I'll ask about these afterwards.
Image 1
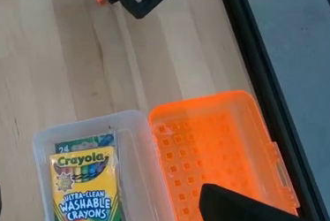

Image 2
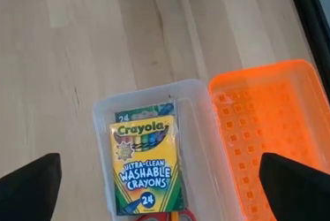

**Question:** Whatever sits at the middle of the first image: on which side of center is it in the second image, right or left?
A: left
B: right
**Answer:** B

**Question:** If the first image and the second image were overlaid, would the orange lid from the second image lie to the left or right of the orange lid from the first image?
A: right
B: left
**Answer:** A

